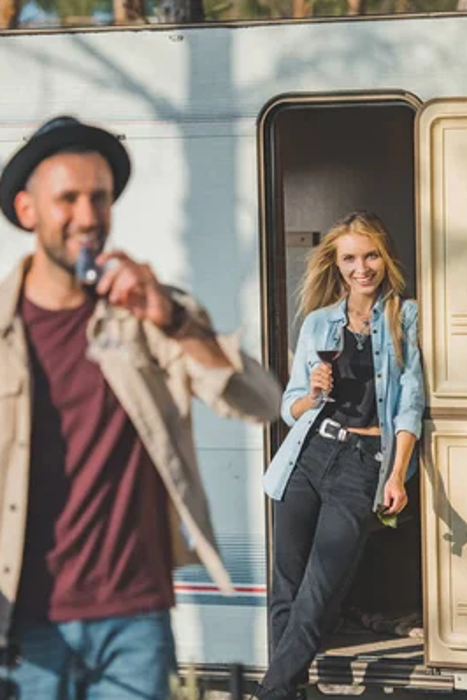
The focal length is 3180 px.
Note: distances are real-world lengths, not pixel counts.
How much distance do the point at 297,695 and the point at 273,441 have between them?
91cm

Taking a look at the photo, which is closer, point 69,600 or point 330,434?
point 69,600

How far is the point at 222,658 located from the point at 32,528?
16.6ft

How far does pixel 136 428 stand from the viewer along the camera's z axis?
6.14m

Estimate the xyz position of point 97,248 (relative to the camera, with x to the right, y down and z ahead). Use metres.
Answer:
(-0.26, -0.20, 6.12)

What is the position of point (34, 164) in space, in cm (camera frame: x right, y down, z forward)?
(-39, -37, 629)

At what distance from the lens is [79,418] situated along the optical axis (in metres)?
6.16

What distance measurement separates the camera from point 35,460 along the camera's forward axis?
6115 millimetres

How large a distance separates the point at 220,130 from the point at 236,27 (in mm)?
361

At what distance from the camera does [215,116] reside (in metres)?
11.0

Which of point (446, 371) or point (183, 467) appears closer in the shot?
point (183, 467)

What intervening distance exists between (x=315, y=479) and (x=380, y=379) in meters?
0.43

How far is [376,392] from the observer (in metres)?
10.9

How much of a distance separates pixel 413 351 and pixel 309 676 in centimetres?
122

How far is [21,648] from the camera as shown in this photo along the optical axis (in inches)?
240

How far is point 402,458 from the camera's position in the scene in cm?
1043

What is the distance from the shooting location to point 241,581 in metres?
11.1

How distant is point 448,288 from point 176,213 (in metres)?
1.10

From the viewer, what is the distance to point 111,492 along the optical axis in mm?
6123

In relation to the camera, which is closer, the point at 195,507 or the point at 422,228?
the point at 195,507

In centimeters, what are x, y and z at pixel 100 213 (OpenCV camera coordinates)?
(-26, -27, 619)
